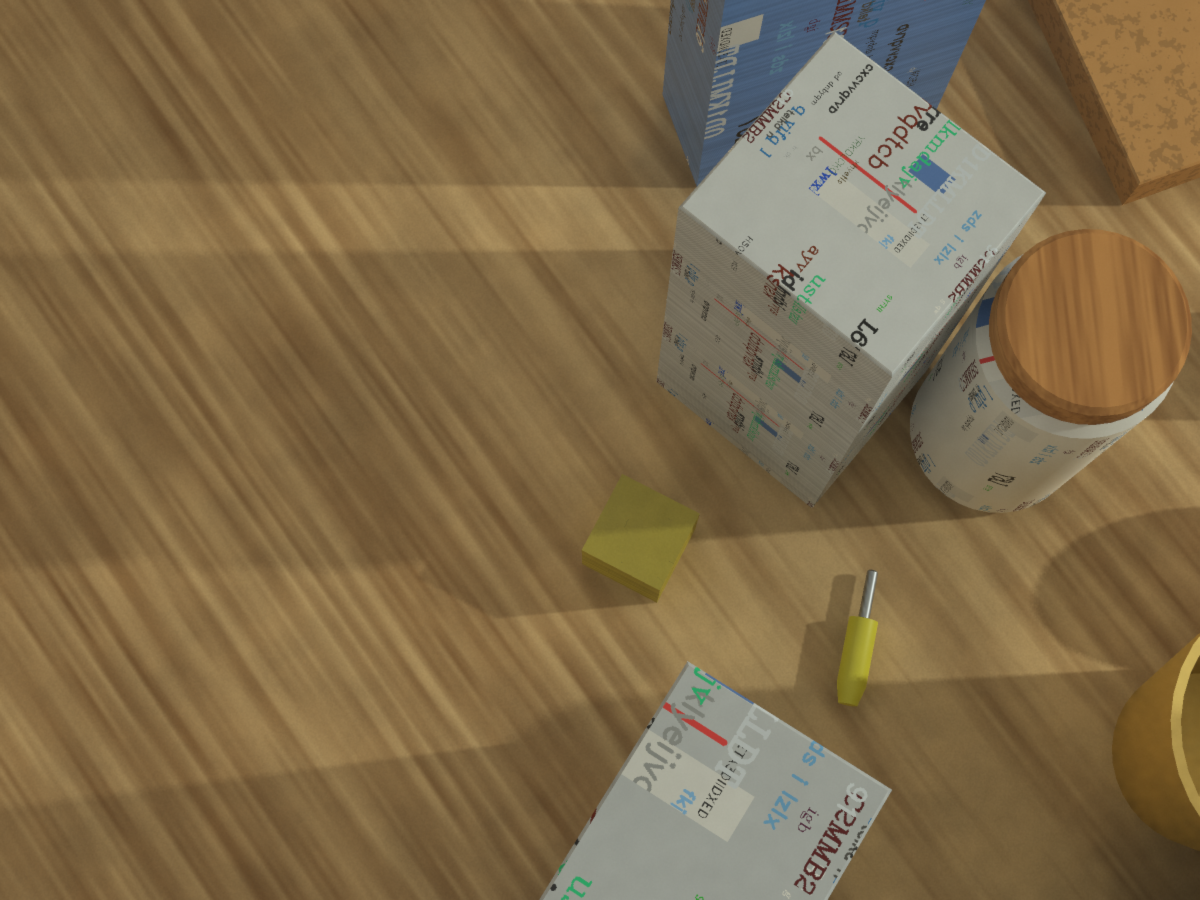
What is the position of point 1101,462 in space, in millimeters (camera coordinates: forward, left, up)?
(658, -182, -5)

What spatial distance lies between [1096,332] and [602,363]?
0.203 m

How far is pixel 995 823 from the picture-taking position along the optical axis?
2.065 ft

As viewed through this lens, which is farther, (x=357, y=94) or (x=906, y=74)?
(x=357, y=94)

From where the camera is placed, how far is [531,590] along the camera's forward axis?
2.123ft

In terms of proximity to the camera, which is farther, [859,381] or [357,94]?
[357,94]

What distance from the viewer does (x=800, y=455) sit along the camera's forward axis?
0.605 m

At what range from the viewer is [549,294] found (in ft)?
2.204

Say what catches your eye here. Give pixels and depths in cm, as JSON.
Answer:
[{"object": "jar", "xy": [1050, 369], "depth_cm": 51.8}, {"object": "plug", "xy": [858, 648], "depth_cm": 63.2}]

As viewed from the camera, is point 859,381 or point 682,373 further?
point 682,373

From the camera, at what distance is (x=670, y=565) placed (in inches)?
24.36

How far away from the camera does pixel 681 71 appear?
0.636 metres

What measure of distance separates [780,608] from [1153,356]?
0.179 metres

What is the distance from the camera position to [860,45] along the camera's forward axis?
0.601 m

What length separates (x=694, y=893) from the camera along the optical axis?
1.390 ft

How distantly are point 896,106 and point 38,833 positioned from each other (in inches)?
15.02

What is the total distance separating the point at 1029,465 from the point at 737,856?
20.3 centimetres

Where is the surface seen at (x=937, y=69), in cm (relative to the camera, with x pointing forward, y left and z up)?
(64.6, -12.0, 13.6)
